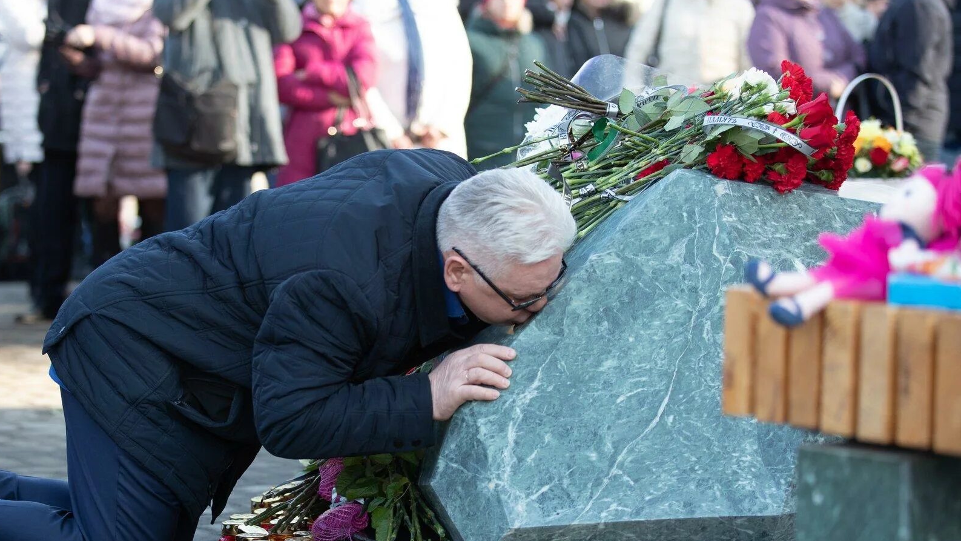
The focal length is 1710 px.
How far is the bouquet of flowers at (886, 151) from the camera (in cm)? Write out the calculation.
Edges: (853, 160), (923, 161)
Real size ≈ 32.9 cm
Size in pixels = √((923 − 853)² + (161 − 160)²) = 70 px
Distance from the camera = focal length × real size ÷ size in pixels = 1710 × 32.9 ÷ 70 = 803.7 cm
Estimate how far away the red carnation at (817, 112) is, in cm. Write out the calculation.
Edges: (820, 93), (835, 124)
Real size ≈ 8.9 cm
Size in pixels = √((835 − 820)² + (124 − 93)²) = 34 px
Distance from the camera = focal length × real size ÷ size in pixels = 1710 × 8.9 ÷ 34 = 447.6 cm
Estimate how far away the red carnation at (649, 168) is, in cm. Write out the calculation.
Edges: (635, 177), (669, 161)
Real size ≈ 10.2 cm
Size in pixels = √((669 − 635)² + (177 − 161)²) = 38 px
Distance from the camera = focal length × real size ÷ size in pixels = 1710 × 10.2 ÷ 38 = 459.0 cm
